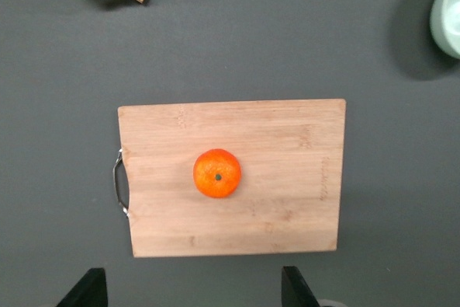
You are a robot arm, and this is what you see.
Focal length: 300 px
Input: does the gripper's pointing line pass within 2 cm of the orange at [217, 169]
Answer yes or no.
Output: no
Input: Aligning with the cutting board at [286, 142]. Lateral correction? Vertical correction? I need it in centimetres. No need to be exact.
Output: 12 to the right and 8 up
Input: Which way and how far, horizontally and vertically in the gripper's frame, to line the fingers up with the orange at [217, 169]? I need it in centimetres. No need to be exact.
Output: 1 to the right and 5 up
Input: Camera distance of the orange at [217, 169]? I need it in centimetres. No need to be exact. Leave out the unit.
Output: 40
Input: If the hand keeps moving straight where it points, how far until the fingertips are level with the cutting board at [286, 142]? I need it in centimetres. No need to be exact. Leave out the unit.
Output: 29
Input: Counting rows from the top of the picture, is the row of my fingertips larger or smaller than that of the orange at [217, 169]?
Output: larger
